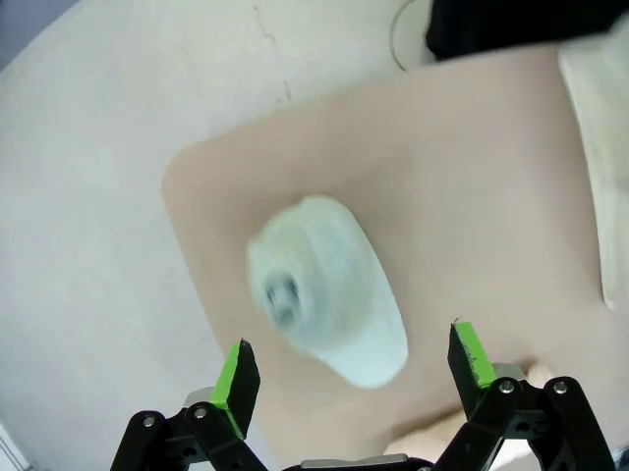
> What distance separates the spot at pixel (313, 115) from the camera in m?
~0.304 metres.
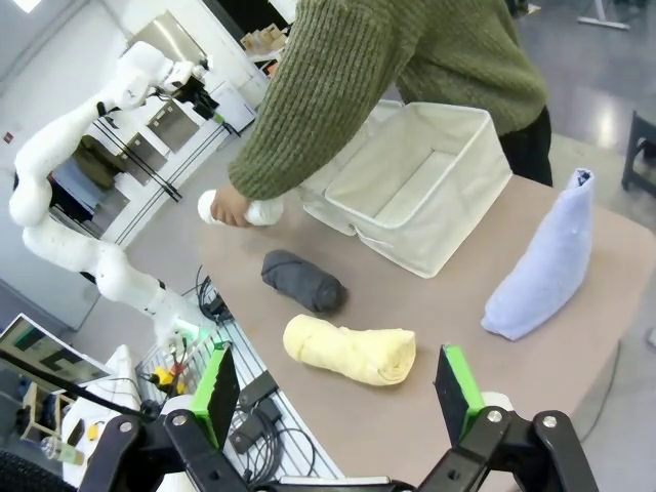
> What distance separates the spot at pixel (298, 244) from the camera in m?
~0.875 metres.
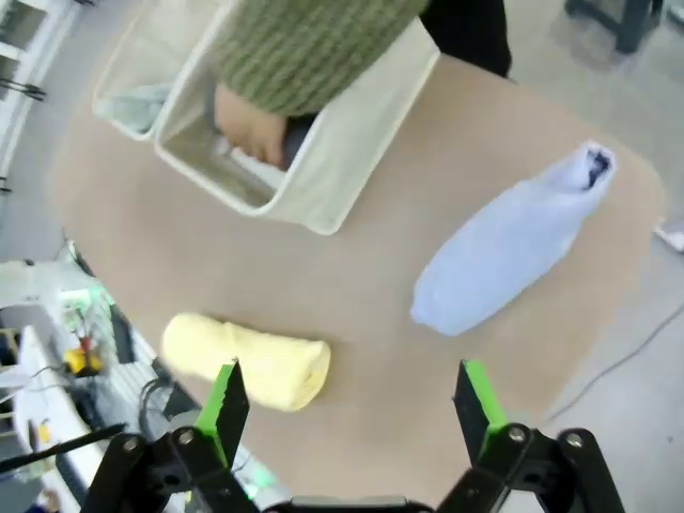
> What distance separates the spot at pixel (643, 465) from the camera in m?
~0.958 metres.
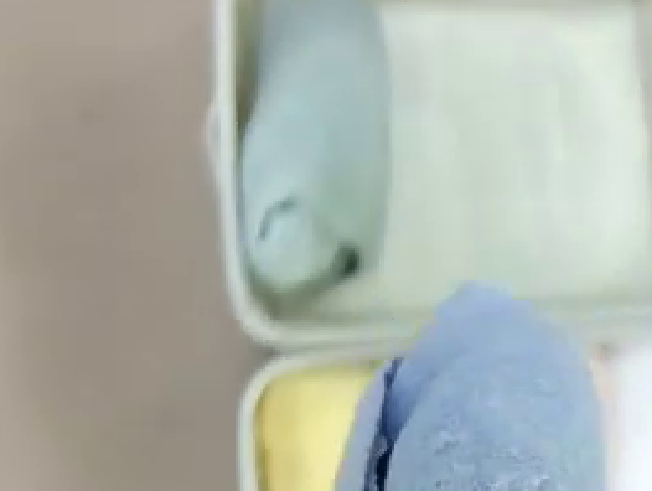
> What distance separates the spot at pixel (526, 162) from the camera in m?
~0.561 metres.
